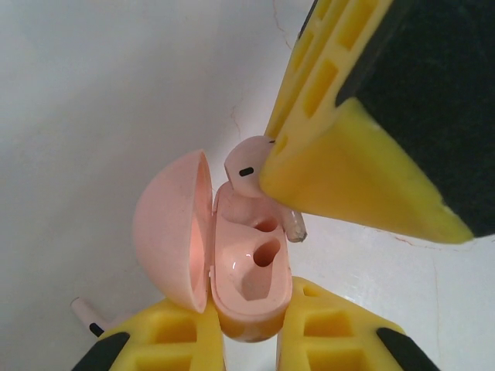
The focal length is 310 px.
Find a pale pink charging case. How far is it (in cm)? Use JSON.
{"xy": [186, 241], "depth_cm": 6.5}
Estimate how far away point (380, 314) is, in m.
0.173
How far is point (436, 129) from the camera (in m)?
0.039
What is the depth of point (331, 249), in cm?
18.6
